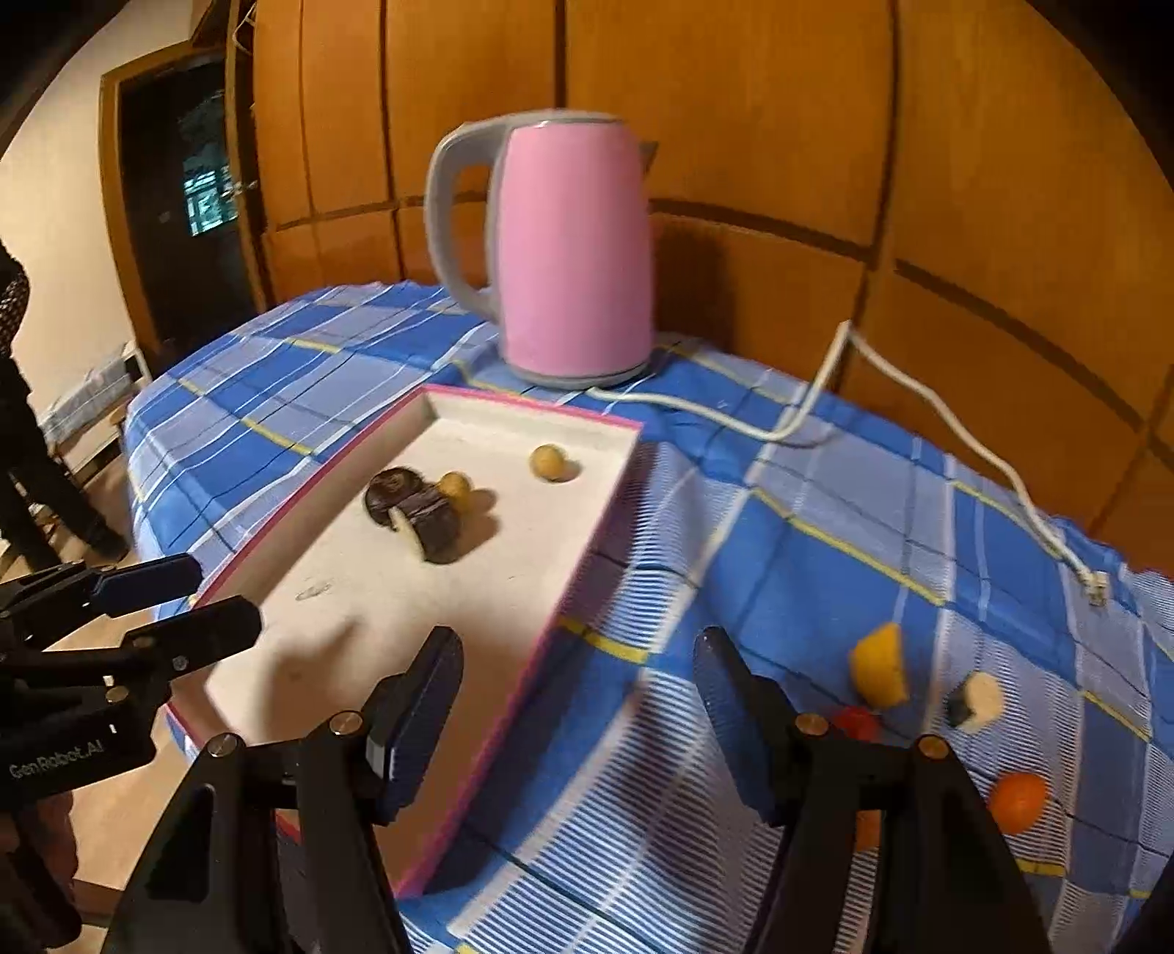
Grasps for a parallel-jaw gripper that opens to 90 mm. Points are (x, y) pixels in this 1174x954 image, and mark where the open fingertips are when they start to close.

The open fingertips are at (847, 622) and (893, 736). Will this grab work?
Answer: Yes

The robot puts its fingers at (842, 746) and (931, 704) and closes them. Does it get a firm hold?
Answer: No

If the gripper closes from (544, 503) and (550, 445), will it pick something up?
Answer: Yes

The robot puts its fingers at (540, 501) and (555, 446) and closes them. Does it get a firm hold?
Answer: Yes

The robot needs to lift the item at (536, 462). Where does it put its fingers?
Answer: [[517, 474], [578, 468]]

